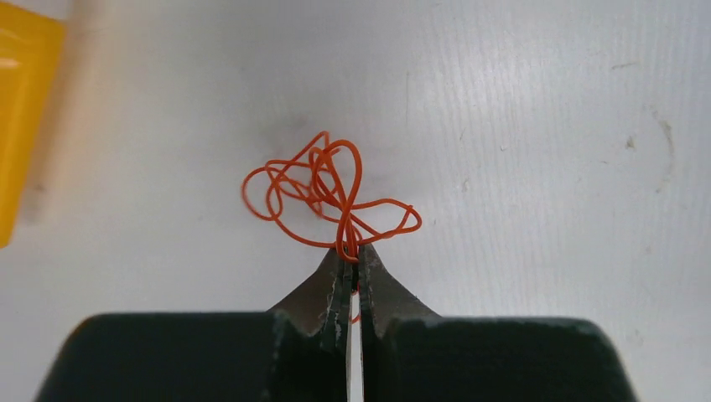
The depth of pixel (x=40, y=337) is 235 mm.
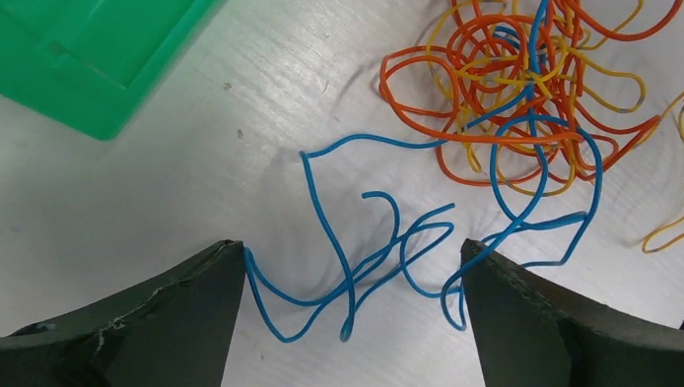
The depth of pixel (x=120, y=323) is 78 mm.
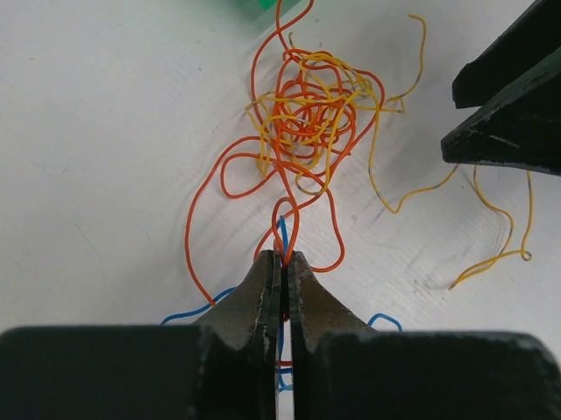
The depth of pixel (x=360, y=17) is 248 mm.
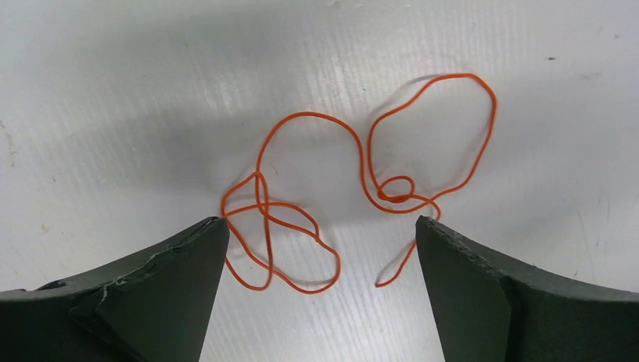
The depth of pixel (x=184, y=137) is 158 mm.
